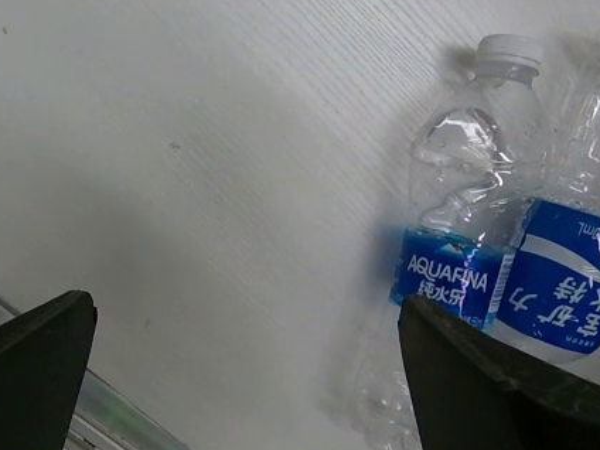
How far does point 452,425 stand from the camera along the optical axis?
0.355ft

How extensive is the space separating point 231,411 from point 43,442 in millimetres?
238

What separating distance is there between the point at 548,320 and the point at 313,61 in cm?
18.3

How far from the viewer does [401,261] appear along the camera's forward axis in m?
0.30

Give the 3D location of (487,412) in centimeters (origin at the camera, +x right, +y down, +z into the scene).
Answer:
(3.0, 3.1, 9.1)

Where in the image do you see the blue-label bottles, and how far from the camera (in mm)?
(466,224), 330 mm

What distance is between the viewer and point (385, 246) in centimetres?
33.2

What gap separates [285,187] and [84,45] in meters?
0.13

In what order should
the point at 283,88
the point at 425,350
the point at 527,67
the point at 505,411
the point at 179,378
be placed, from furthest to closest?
1. the point at 179,378
2. the point at 283,88
3. the point at 527,67
4. the point at 425,350
5. the point at 505,411

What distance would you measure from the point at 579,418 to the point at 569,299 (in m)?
0.24

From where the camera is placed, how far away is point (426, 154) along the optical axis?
1.050 ft

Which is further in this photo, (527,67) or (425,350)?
(527,67)

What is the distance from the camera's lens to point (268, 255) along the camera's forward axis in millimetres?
325

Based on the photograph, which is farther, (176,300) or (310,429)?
(310,429)

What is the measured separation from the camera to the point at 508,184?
33.0 centimetres

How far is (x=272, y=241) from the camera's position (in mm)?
323

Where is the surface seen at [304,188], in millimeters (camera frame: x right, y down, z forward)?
(2, -20, 319)

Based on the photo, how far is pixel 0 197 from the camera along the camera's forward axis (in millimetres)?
300
